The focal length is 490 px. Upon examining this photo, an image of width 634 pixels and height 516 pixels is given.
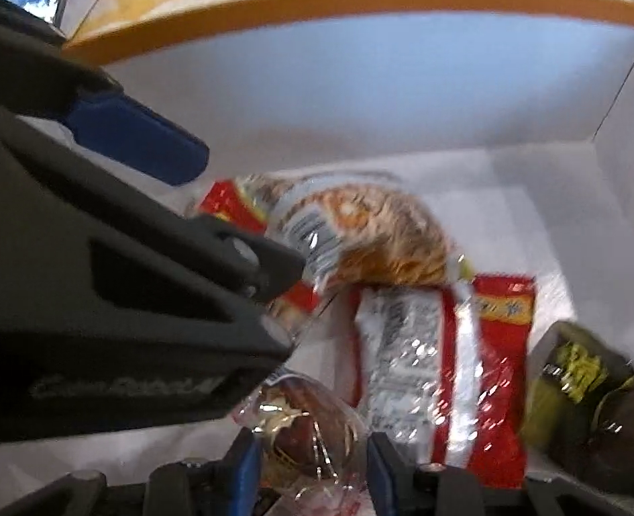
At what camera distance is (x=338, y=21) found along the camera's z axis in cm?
18.3

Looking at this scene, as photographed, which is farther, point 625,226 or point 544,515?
point 625,226

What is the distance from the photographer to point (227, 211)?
0.20 metres

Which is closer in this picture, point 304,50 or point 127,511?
point 127,511

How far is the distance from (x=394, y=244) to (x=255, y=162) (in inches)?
4.01

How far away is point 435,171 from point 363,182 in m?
0.09

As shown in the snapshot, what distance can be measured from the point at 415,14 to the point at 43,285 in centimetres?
18.2

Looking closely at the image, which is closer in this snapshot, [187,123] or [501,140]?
[187,123]

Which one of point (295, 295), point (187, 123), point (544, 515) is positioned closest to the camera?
point (544, 515)

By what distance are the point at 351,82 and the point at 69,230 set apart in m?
0.18

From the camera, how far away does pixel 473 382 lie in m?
0.19

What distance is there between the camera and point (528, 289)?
222 millimetres

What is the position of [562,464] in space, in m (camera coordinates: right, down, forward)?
(0.106, 0.085, 0.184)

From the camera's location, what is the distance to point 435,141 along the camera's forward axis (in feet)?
0.86

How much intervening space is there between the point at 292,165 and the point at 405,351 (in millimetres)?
120

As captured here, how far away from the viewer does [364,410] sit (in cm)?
18.5

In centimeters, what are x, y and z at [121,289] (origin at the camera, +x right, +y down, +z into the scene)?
(-2.7, 0.4, 6.6)

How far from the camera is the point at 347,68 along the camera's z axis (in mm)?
206

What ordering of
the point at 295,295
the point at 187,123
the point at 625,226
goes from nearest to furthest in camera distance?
1. the point at 295,295
2. the point at 187,123
3. the point at 625,226

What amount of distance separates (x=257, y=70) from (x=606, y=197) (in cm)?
20.1

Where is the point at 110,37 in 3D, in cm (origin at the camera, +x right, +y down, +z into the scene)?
(-7.6, -8.5, 16.5)

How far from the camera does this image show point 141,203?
79 millimetres

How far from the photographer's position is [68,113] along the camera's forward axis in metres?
0.11
